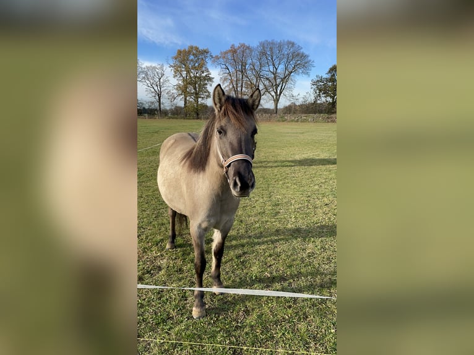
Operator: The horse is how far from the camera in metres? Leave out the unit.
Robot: 1.98
